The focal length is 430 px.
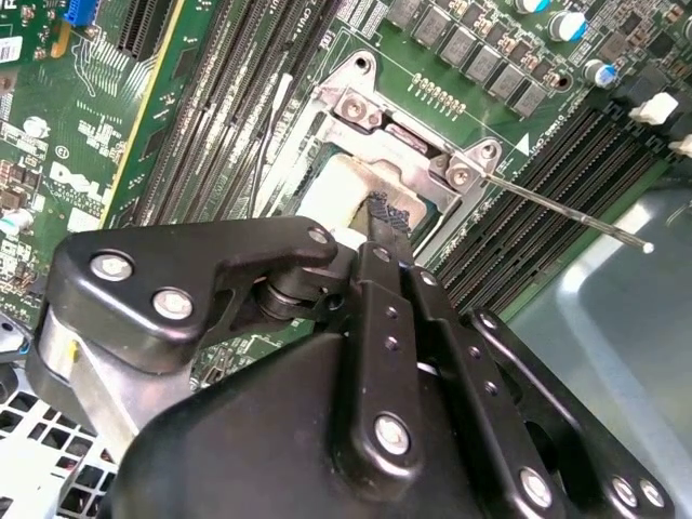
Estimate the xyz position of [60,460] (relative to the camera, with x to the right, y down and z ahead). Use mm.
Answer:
(-156, 111, 233)

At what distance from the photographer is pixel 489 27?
0.137 metres

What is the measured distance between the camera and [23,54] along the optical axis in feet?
0.401

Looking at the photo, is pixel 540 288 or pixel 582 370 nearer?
pixel 582 370

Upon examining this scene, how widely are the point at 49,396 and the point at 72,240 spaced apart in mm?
32

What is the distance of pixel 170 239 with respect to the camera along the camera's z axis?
0.083 m

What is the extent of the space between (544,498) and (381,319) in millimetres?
41

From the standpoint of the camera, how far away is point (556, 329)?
0.177m

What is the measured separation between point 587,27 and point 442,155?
0.060 m

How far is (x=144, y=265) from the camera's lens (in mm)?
73

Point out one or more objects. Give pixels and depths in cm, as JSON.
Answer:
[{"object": "thin metal lever", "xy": [584, 218], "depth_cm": 11.2}]

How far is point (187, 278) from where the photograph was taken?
3.00 inches

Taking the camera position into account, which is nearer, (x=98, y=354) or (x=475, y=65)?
(x=98, y=354)

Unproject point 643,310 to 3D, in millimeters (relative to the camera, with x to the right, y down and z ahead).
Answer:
(105, 19, 149)

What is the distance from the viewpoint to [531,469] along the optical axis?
0.068 metres

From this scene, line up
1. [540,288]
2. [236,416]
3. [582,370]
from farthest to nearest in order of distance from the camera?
1. [540,288]
2. [582,370]
3. [236,416]

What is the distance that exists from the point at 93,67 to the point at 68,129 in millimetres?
27

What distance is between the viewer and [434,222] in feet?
0.553
